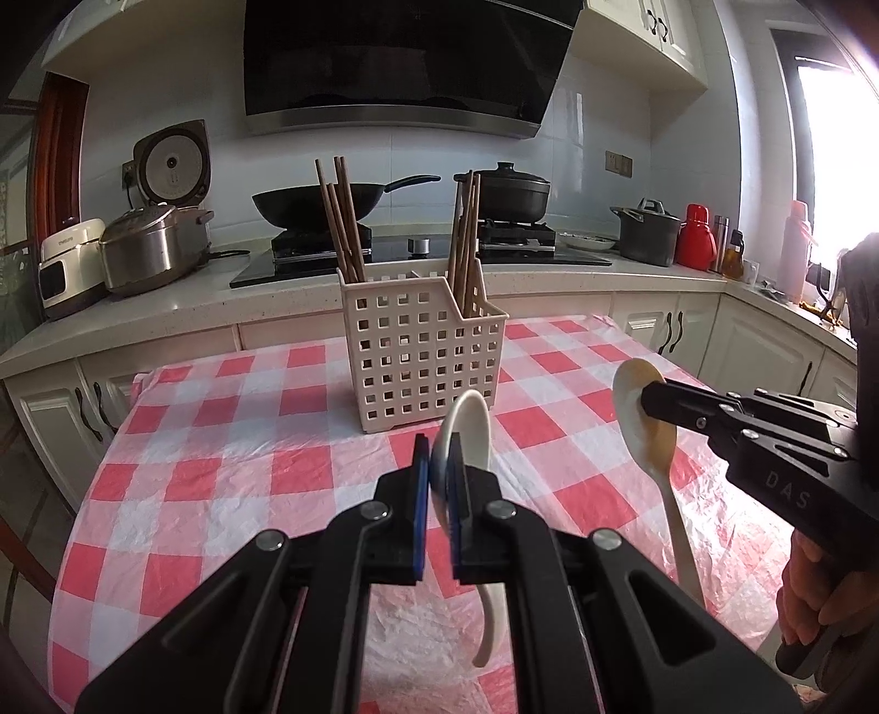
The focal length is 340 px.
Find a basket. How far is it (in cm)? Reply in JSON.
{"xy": [416, 355], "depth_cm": 30.0}
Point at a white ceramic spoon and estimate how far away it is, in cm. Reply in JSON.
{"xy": [651, 440], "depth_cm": 15.5}
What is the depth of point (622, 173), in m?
1.178
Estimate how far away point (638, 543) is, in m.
0.200
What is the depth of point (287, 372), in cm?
42.7
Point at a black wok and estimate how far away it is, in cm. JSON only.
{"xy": [297, 206], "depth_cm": 58.7}
